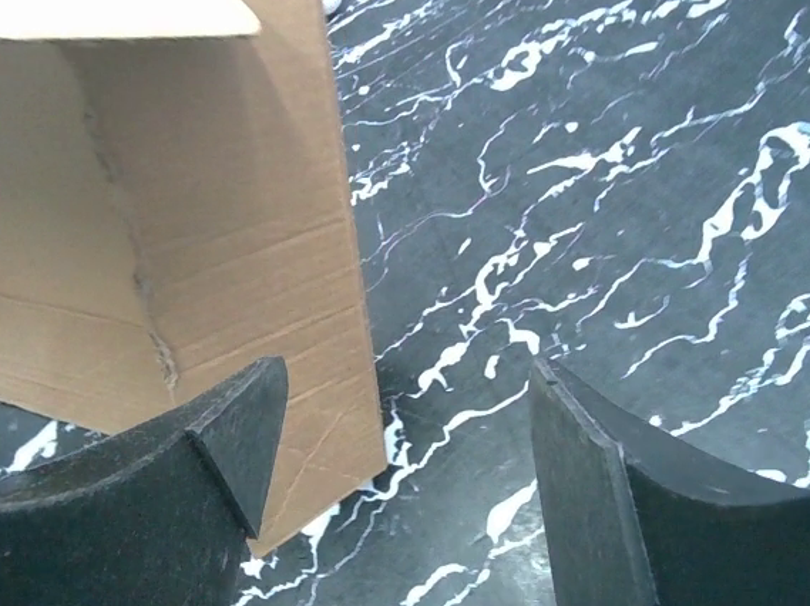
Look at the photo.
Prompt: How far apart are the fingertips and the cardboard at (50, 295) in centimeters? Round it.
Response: Looks like 29 cm.

